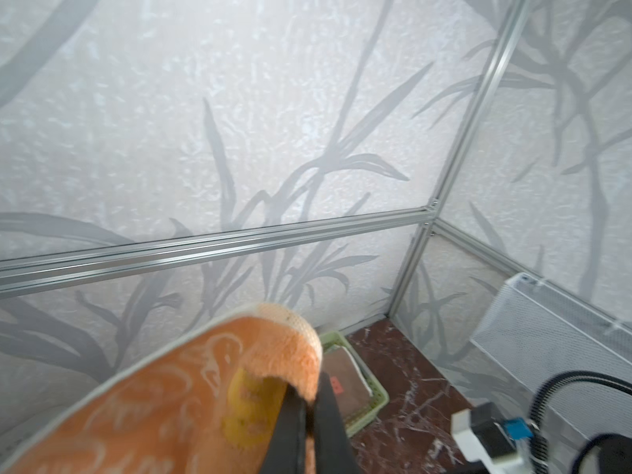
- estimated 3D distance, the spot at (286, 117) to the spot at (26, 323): 0.47 metres
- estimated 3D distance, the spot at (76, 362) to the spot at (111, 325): 0.08 metres
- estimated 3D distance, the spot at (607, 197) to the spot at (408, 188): 0.38 metres
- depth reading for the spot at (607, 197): 0.53 metres
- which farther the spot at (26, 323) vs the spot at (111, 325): The spot at (111, 325)
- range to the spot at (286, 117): 0.43 metres
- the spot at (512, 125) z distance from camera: 0.63 metres
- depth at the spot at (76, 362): 0.43 metres
